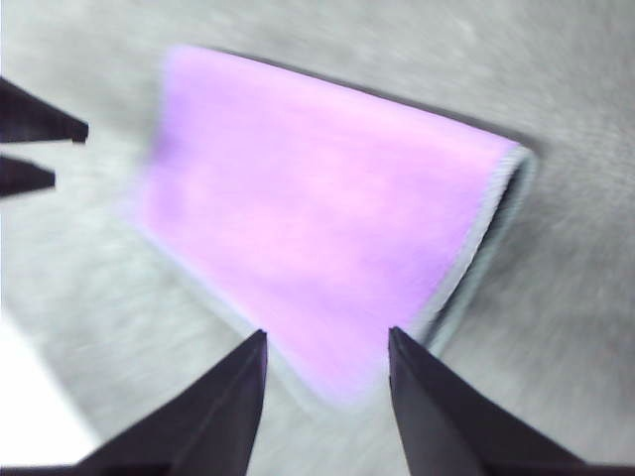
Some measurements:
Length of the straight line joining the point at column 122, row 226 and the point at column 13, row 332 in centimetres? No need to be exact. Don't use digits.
Eighteen centimetres.
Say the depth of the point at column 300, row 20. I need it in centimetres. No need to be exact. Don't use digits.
Twenty-seven centimetres.
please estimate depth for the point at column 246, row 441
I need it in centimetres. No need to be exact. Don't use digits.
Ten centimetres.
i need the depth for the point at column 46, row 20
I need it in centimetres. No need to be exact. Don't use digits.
Forty-nine centimetres.
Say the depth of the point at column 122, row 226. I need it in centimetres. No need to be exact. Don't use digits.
Thirty-four centimetres.
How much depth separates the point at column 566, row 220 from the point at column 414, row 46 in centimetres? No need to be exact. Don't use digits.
Five centimetres.
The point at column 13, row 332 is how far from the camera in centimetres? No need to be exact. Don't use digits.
Forty-one centimetres.
